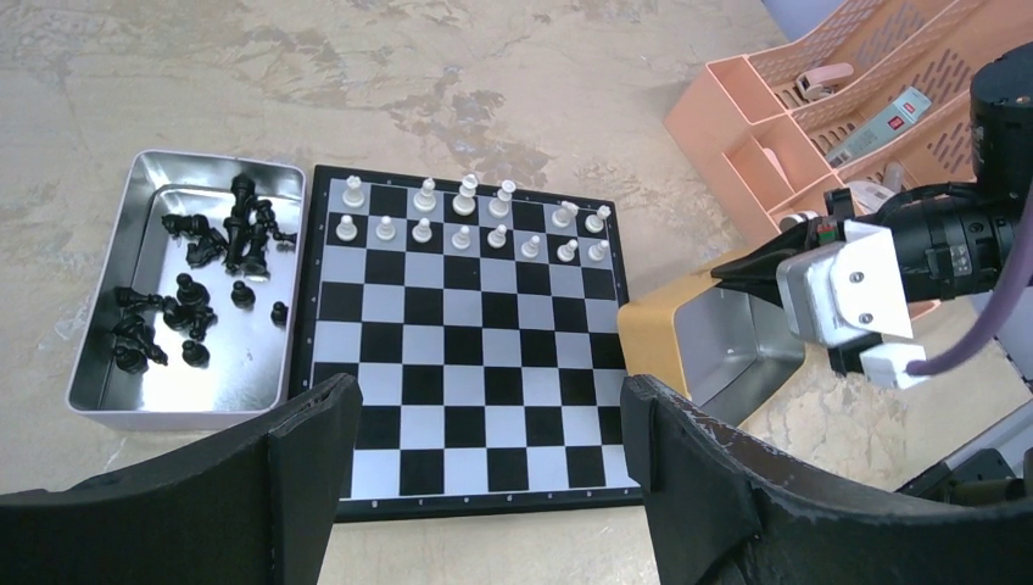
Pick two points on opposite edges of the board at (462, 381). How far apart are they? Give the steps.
Actual size ≈ 28.0 cm
Opposite edges: (450, 180), (470, 513)
Apparent size = sqrt((470 - 450)^2 + (513 - 180)^2) = 334 px
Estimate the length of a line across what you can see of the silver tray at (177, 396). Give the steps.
Actual size ≈ 20.1 cm
Opposite edges: (173, 429), (203, 155)
Apparent size = sqrt((203 - 173)^2 + (429 - 155)^2) = 276 px
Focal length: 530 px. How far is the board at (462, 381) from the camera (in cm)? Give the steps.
Distance from the camera = focal length * actual size / apparent size = 530 * 28.0 / 334 = 44.4 cm
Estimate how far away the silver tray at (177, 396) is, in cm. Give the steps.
Distance from the camera = focal length * actual size / apparent size = 530 * 20.1 / 276 = 38.6 cm
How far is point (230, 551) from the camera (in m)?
0.080
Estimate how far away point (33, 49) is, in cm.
42.6
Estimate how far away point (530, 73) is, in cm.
58.5
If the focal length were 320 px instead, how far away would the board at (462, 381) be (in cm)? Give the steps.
Distance from the camera = focal length * actual size / apparent size = 320 * 28.0 / 334 = 26.8 cm
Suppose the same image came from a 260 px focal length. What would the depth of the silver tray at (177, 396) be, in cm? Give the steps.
Distance from the camera = focal length * actual size / apparent size = 260 * 20.1 / 276 = 18.9 cm
